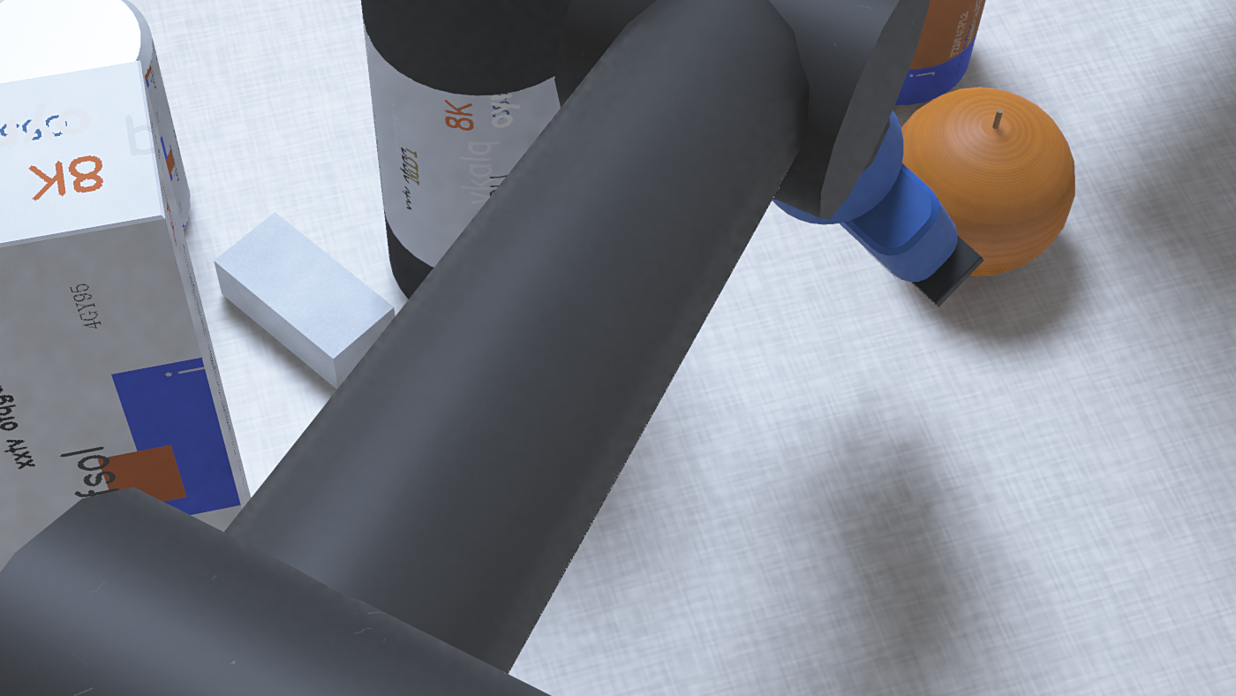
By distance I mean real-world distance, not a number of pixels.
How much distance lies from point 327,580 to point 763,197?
0.20m

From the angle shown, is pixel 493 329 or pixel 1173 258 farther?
pixel 1173 258

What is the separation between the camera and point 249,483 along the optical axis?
0.81 meters

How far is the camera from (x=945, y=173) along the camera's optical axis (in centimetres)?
82.2

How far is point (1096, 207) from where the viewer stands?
898mm

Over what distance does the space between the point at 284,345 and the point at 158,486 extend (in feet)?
0.80

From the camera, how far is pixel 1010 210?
819 millimetres

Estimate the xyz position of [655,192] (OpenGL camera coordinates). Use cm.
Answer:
(0.9, 3.6, -45.7)

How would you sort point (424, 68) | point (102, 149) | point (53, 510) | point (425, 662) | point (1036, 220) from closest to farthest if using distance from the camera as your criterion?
point (425, 662)
point (102, 149)
point (53, 510)
point (424, 68)
point (1036, 220)

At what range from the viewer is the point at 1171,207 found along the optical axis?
89.9 cm

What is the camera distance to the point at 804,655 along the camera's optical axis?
2.542 feet

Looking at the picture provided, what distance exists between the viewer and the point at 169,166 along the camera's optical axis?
2.738ft

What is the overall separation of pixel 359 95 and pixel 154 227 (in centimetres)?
42.6

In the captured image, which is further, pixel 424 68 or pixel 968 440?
pixel 968 440

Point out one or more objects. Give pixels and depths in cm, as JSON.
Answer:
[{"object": "block", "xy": [303, 298], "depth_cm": 82.8}]

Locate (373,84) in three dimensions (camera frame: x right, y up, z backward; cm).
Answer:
(-9.2, 9.9, -75.7)

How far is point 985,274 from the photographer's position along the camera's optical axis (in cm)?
84.9

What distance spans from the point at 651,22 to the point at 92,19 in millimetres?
347
